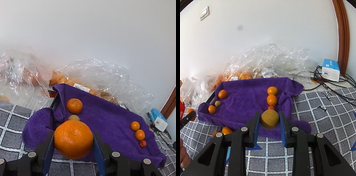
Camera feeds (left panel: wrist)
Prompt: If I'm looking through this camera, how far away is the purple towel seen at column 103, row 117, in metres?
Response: approx. 0.314 m

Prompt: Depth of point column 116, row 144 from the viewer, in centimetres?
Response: approx. 22.9 cm

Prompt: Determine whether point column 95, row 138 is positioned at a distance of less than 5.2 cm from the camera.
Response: no

